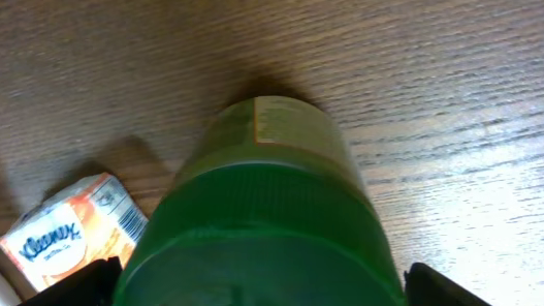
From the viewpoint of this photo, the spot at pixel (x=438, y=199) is 15.4cm away.
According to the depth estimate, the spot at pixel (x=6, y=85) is 13.9cm from the camera.
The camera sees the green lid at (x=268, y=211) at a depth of 7.0cm.
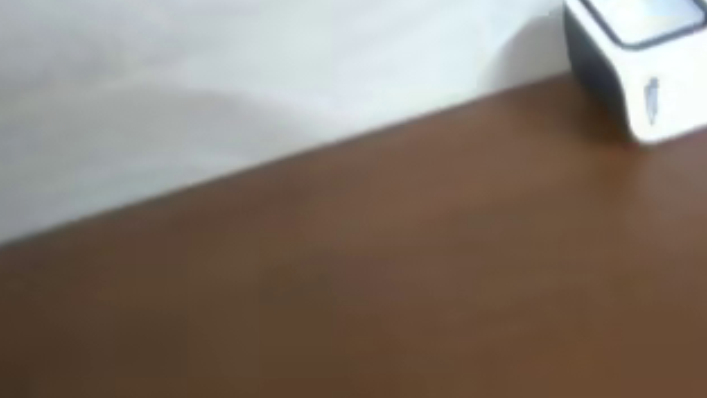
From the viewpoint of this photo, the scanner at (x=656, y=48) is 49.7cm away.
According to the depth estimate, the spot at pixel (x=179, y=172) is 64.9cm from the camera.
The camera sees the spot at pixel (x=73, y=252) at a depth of 60.9cm.
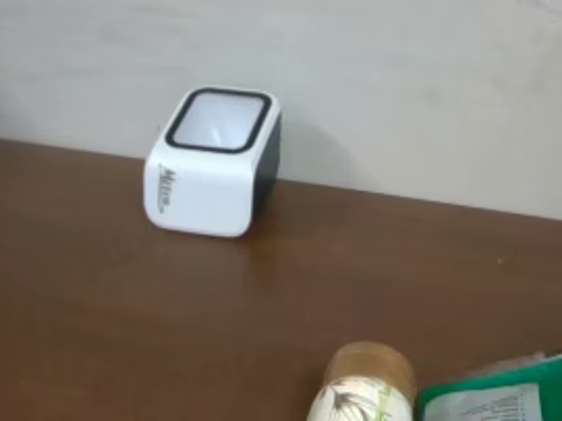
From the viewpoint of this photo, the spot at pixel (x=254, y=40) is 63.3cm away.
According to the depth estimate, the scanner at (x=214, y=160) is 53.9cm from the camera.
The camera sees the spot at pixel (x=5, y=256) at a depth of 52.8cm.
